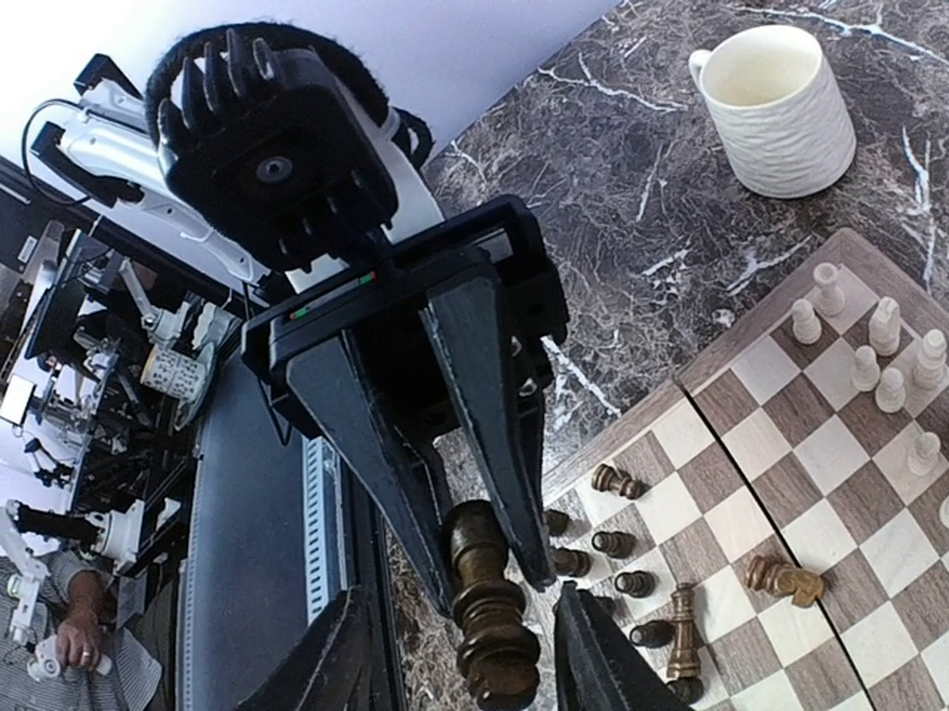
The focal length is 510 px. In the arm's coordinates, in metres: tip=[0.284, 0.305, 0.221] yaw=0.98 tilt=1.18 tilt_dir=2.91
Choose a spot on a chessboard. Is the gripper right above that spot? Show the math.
Chessboard: at (762, 455)
Going straight down, the gripper lands at: (475, 615)
Error right in the picture ≈ 0.047 m
Error up in the picture ≈ 0.076 m
Picture right, in the arm's axes = (cos(yaw), sin(yaw)) = (cos(0.98), sin(0.98)) = (0.557, 0.830)
Picture up, in the arm's axes = (-sin(yaw), cos(yaw)) = (-0.830, 0.557)
Move = error right × picture right + error up × picture up = 0.047 × (0.557, 0.830) + 0.076 × (-0.830, 0.557) = (-0.037, 0.081) m
New position = tip + move = (0.284, 0.305) + (-0.037, 0.081) = (0.247, 0.386) m
Length of the move = √((-0.037)² + 0.081²) = 0.089 m
Lined up (within 0.02 m)? 0.089 ≥ 0.02, so no
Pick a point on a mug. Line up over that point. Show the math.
Mug: at (765, 82)
Going straight down, the gripper lands at: (475, 615)
Error right in the picture ≈ 0.160 m
Error up in the picture ≈ 0.327 m
Picture right, in the arm's axes = (cos(yaw), sin(yaw)) = (cos(0.98), sin(0.98)) = (0.557, 0.830)
Picture up, in the arm's axes = (-sin(yaw), cos(yaw)) = (-0.830, 0.557)
Move = error right × picture right + error up × picture up = 0.160 × (0.557, 0.830) + 0.327 × (-0.830, 0.557) = (-0.182, 0.315) m
New position = tip + move = (0.284, 0.305) + (-0.182, 0.315) = (0.102, 0.620) m
Length of the move = √((-0.182)² + 0.315²) = 0.364 m
Lined up already (within 0.02 m)? 0.364 ≥ 0.02, so no
